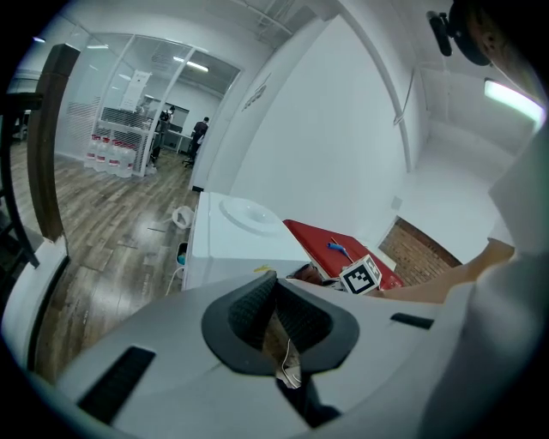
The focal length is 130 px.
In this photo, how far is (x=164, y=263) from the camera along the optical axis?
2.695 feet

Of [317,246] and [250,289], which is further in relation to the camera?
[317,246]

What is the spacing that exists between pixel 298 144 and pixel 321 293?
667mm

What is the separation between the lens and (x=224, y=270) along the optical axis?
217 mm

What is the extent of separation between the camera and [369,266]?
0.759 feet

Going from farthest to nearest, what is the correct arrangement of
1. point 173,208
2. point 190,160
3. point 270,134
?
point 190,160, point 173,208, point 270,134

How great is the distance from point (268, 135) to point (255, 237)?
46.6 cm

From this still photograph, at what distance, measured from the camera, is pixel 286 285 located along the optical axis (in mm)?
92

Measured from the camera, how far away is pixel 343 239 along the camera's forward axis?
1083 mm

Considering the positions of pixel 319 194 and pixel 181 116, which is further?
pixel 181 116

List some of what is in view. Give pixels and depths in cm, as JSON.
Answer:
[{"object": "dispenser", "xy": [231, 236], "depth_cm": 25.3}]

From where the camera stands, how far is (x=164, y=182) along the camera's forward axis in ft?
6.075

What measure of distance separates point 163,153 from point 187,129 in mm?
1264

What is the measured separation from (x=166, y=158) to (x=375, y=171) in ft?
15.627

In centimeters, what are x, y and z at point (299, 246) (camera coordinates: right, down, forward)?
(7.2, 8.8, 36.6)

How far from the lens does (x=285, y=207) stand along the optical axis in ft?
2.527

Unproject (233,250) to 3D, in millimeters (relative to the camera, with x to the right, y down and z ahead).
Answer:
(-75, 63, 225)

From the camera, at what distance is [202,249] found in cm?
19.6
